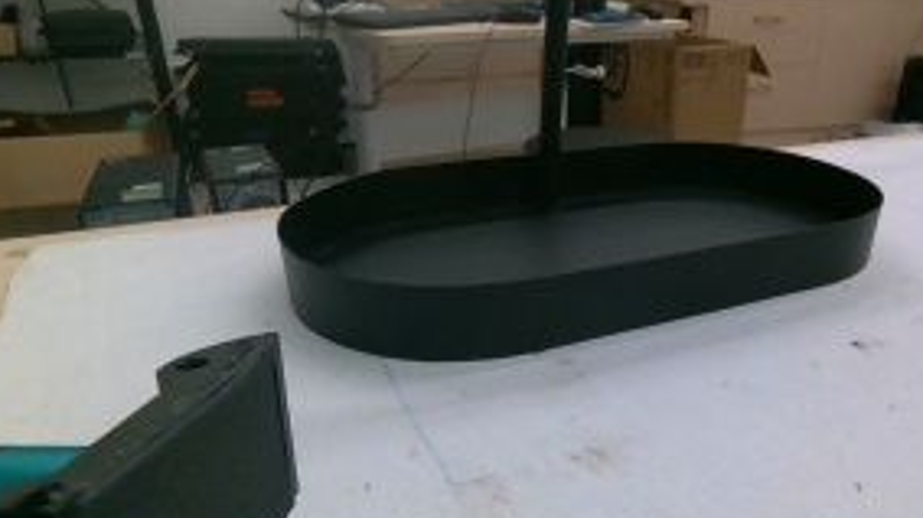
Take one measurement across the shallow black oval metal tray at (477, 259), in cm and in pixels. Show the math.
Physical span ≈ 25.4 cm
Opposite edges: (289, 277), (874, 221)
Span in pixels = √((874 − 289)² + (277 − 221)²) = 588 px
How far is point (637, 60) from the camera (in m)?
2.448
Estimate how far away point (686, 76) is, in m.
2.330
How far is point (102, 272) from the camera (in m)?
0.330
